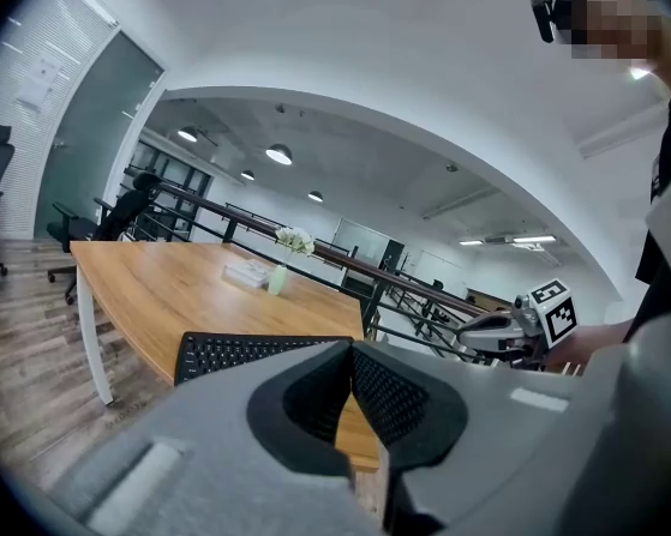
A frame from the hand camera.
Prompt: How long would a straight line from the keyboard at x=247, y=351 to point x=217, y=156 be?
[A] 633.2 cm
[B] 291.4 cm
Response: A

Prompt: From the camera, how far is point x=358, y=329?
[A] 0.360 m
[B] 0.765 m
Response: B

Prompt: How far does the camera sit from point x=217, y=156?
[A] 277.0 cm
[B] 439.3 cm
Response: B

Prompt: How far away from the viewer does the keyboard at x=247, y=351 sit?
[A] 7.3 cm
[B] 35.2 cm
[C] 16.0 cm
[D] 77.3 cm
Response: B

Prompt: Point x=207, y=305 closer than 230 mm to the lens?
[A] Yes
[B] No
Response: B

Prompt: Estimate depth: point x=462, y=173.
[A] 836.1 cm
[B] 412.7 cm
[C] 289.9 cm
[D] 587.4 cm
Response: C

